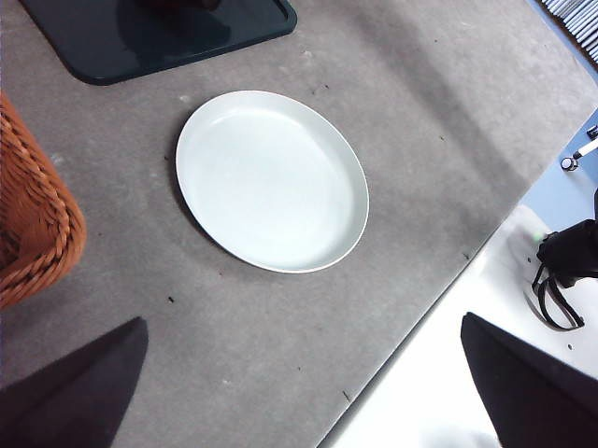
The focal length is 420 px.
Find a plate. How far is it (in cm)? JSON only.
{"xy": [273, 184], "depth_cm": 39.7}
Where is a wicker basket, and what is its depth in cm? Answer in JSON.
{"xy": [42, 223], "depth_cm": 25.4}
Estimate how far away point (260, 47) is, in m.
0.47
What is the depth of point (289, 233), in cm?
38.3
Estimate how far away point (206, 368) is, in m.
0.31
